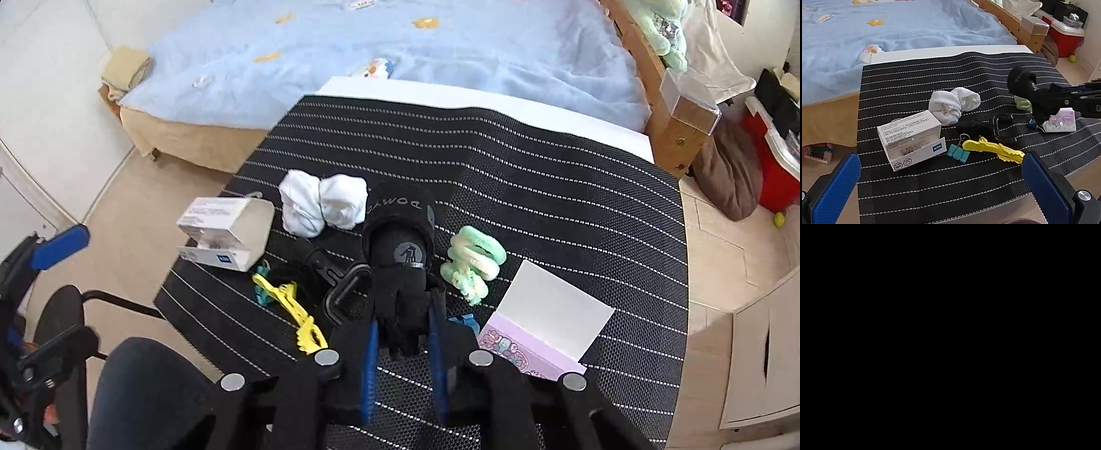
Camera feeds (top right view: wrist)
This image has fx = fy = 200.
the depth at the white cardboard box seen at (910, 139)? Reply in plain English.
I'd estimate 20.2 cm.

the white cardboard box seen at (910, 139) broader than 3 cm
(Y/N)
Y

